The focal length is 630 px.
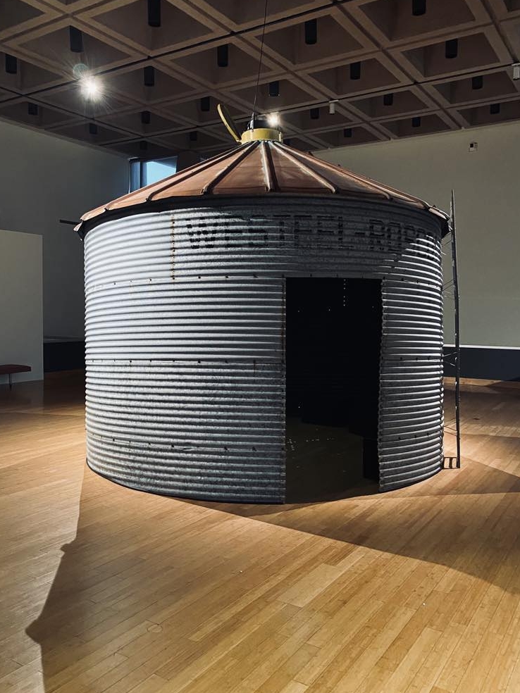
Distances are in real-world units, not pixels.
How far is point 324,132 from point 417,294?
790 cm

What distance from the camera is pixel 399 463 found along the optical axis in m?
4.67

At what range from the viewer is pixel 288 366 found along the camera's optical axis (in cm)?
753

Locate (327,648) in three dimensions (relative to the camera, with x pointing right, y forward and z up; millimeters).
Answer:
(260, 2446, -1170)

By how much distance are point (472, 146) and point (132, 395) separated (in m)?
9.07

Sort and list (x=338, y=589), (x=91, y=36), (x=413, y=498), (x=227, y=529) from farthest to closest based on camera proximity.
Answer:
(x=91, y=36) → (x=413, y=498) → (x=227, y=529) → (x=338, y=589)

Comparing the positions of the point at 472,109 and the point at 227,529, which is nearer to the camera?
the point at 227,529

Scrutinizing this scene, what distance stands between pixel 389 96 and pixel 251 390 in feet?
26.0

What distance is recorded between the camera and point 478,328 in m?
11.5

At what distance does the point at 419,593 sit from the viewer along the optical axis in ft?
9.67

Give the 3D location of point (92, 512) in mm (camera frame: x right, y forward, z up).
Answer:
(-1086, 4077, -1077)

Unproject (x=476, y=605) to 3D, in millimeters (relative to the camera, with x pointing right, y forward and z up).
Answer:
(971, 2841, -1161)

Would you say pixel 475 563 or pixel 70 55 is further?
pixel 70 55

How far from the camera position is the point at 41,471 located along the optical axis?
203 inches

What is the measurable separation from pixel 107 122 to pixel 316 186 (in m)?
8.28

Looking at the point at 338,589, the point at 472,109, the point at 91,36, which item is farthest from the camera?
the point at 472,109

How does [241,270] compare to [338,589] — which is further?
[241,270]

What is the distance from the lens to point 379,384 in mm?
4508

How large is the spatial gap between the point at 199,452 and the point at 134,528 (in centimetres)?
73

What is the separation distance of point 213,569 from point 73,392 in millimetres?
7836

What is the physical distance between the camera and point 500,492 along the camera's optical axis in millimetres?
4623

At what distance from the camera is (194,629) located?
2.59 meters

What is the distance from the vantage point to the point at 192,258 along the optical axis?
170 inches
